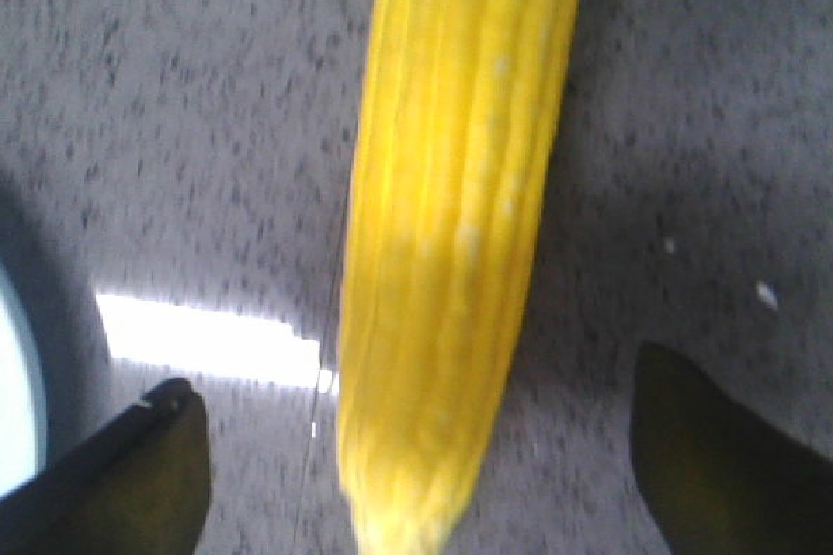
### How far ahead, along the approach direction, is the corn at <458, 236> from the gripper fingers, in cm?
~5.0 cm.

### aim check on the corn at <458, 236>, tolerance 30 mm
Yes.

